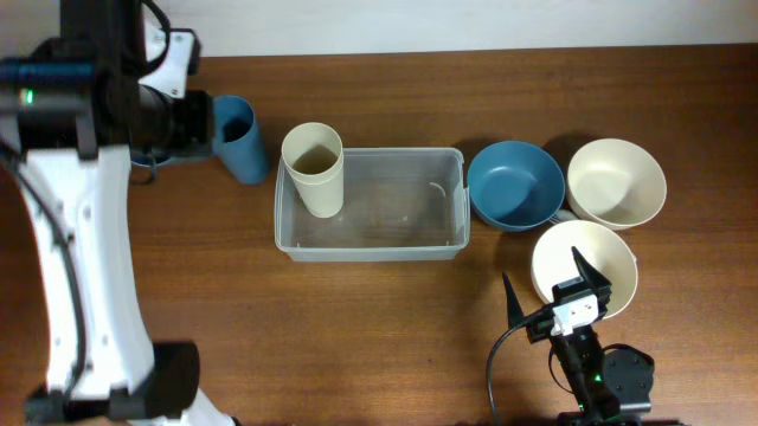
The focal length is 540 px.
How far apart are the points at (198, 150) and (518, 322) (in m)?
0.449
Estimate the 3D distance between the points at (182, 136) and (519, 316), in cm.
46.7
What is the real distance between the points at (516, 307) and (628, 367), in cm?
15.8
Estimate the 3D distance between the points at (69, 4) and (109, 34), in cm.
3.6
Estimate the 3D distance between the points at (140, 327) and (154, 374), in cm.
4.0
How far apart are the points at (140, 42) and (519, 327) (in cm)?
56.2
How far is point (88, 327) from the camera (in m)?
0.395
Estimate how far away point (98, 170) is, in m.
0.377
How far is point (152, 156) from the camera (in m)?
0.547
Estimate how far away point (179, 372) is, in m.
0.470
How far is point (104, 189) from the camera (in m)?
0.387
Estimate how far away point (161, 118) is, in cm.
49.3
